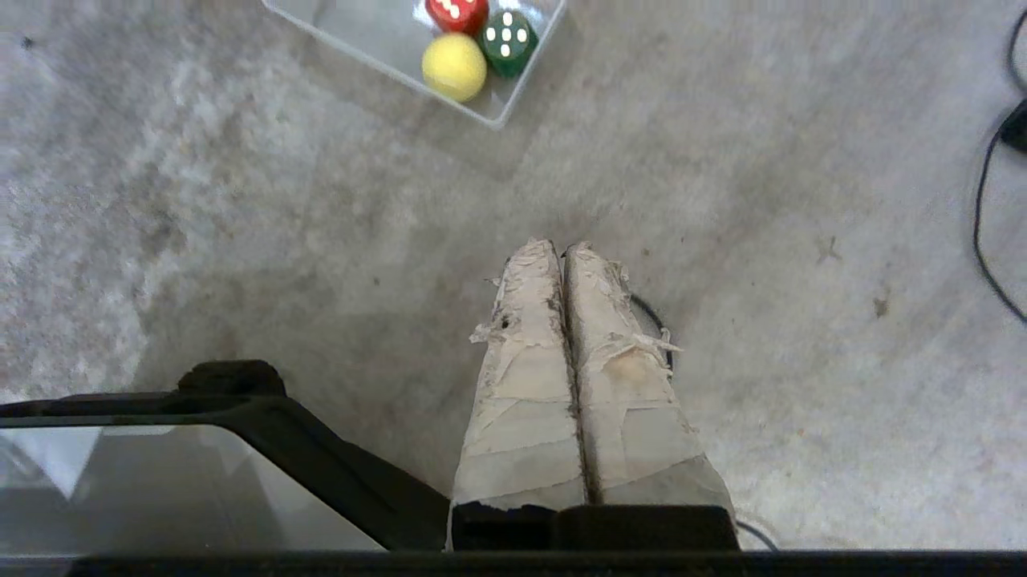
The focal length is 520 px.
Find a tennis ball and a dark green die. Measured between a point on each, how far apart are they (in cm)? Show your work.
Tennis ball: pixel (454, 66), depth ≈ 50.1 cm
Dark green die: pixel (508, 37), depth ≈ 50.6 cm
Gap across the image ≈ 6.1 cm
Depth gap = 50.6 - 50.1 = 0.5 cm
Total distance = √(gap across the image² + depth gap²) = √(6.1² + 0.5²) = 6.1 cm
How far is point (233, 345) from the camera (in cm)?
59.1
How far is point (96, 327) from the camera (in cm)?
59.9
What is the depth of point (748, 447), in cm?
56.5
